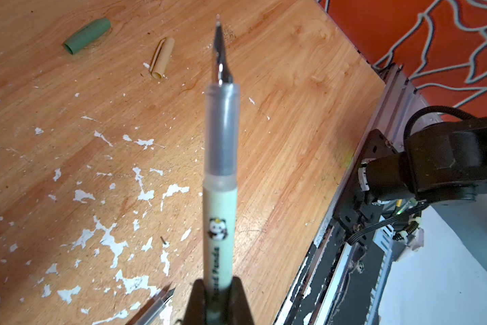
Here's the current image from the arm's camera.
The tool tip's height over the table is 155 mm.
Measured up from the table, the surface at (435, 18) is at 89 mm.
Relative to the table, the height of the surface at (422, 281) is 0 mm.
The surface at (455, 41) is 91 mm above the table.
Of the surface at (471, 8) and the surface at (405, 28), the surface at (471, 8) is higher.
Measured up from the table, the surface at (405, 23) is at 51 mm.
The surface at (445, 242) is 0 mm above the table.
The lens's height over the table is 253 mm.
